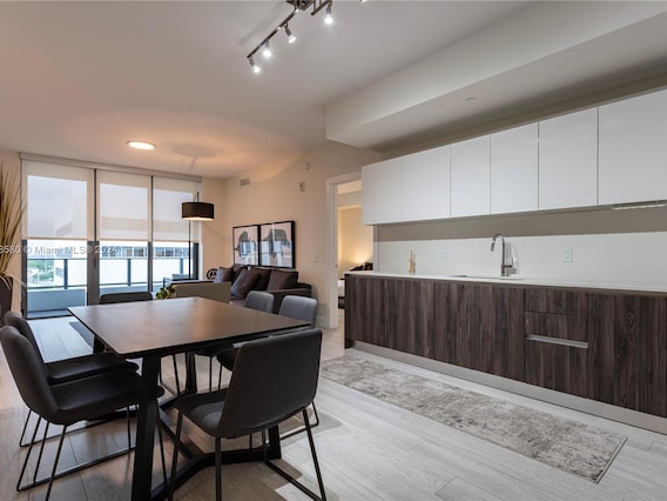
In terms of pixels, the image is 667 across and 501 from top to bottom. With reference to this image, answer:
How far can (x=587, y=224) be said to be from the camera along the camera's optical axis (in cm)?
295

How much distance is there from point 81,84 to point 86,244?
12.8 ft

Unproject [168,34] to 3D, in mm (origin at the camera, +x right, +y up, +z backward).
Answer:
(-1239, 1622, -2780)

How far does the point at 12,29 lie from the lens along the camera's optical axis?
2.75 m

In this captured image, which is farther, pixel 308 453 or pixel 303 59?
pixel 303 59

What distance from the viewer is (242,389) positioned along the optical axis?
141 centimetres

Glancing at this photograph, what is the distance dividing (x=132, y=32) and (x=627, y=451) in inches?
170

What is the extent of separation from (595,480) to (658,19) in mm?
2517

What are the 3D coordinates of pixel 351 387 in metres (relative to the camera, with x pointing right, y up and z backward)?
(0.16, -1.19, -3.16)

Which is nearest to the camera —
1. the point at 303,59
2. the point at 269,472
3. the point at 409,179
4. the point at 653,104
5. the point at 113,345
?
the point at 113,345

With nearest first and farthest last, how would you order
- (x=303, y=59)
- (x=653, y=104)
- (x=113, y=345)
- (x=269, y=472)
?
1. (x=113, y=345)
2. (x=269, y=472)
3. (x=653, y=104)
4. (x=303, y=59)

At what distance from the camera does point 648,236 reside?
2647 mm

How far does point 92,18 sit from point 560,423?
427cm

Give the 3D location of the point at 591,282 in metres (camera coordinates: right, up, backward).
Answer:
(1.93, -0.24, -2.68)

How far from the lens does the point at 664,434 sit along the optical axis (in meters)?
2.27

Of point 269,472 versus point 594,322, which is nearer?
point 269,472

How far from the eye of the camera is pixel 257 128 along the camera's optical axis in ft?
16.0

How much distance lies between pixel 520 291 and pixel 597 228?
80 centimetres

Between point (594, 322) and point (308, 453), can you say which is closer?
point (308, 453)

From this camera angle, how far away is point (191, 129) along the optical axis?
491 cm

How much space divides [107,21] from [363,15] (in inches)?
71.5

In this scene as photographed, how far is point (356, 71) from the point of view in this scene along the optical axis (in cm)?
331

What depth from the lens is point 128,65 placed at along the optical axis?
10.6ft
